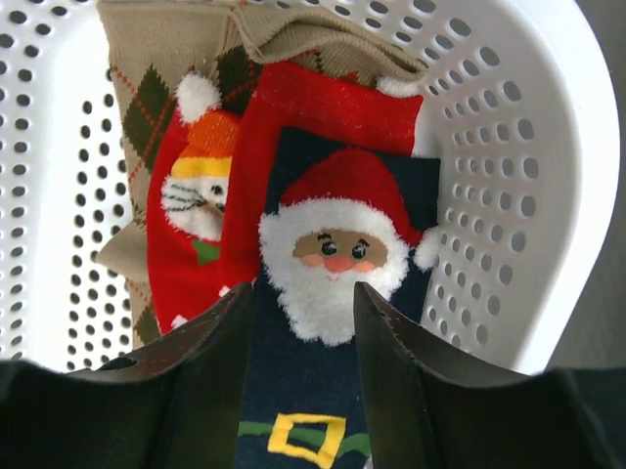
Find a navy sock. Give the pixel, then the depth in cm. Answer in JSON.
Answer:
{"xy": [333, 244], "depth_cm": 15.8}

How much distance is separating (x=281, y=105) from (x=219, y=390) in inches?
4.29

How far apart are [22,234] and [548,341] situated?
0.770ft

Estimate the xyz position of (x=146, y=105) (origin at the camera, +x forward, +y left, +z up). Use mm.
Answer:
(174, 76, 61)

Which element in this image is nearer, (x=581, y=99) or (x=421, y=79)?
(x=581, y=99)

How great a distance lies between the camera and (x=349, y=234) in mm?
160

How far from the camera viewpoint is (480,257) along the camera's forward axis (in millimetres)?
141

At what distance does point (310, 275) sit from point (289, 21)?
9.4cm

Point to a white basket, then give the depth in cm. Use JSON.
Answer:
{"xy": [528, 176], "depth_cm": 11.6}

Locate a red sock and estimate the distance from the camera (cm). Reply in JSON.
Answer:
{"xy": [191, 264], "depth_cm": 17.8}

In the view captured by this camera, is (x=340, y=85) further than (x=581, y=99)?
Yes

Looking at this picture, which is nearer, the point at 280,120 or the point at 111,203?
the point at 280,120

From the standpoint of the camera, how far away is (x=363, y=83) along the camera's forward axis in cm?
15.9

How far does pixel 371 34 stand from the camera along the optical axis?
0.443 feet

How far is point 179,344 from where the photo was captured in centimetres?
8.6

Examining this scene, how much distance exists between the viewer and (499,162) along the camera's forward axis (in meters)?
0.130

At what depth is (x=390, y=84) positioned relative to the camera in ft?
0.498

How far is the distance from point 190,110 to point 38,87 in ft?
0.251

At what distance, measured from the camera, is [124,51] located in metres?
0.168

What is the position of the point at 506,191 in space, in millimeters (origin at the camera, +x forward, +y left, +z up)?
(128, -65, 16)
